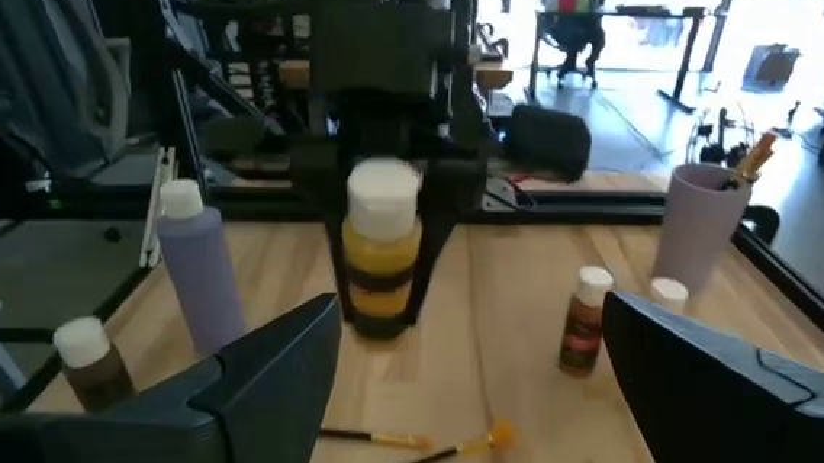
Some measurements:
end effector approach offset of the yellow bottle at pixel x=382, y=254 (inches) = 2.9
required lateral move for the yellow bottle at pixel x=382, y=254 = left
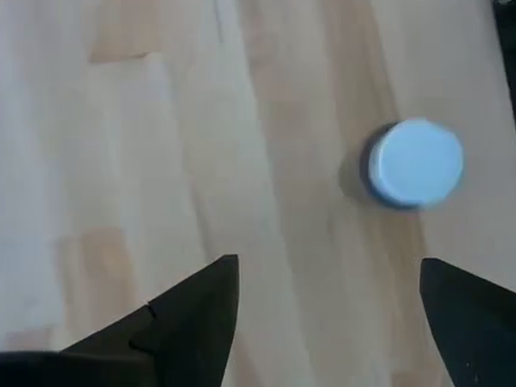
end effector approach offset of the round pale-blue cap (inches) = 0.9
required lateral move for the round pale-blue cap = right
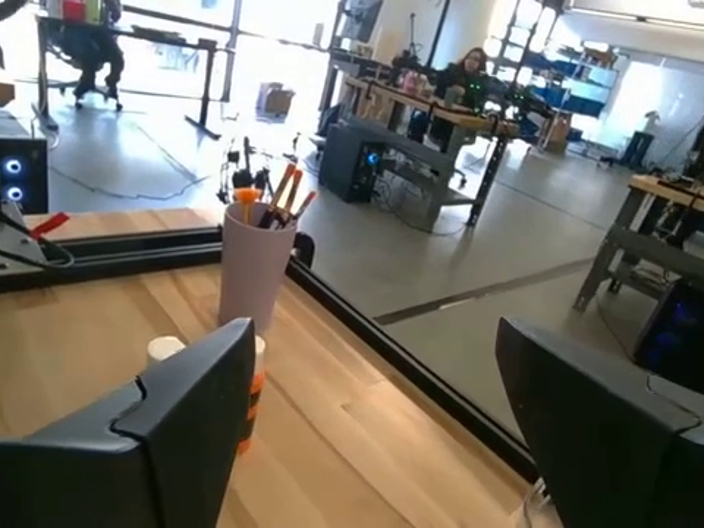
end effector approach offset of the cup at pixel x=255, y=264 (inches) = 14.0
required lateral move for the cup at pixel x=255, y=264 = left
